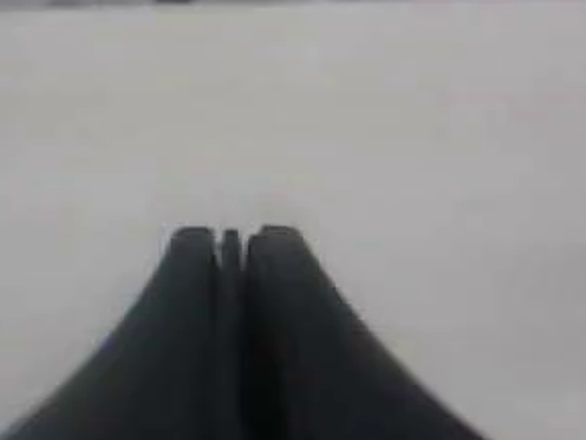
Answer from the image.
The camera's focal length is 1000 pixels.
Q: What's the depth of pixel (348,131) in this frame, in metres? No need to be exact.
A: 0.55 m
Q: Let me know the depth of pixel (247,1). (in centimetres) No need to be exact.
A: 68 cm
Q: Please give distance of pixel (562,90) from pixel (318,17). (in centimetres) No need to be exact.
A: 17 cm
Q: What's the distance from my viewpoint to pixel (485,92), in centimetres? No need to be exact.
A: 58 cm
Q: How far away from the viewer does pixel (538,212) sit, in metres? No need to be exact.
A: 0.49 m
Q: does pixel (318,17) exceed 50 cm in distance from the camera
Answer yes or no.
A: Yes
